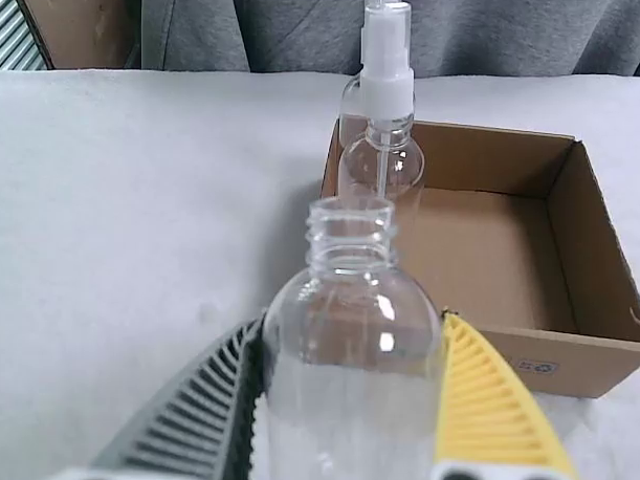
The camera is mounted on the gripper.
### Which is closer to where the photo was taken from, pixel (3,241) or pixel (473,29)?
Pixel (3,241)

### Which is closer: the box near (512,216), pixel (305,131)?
The box near (512,216)

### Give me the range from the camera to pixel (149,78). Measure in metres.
~0.471 m

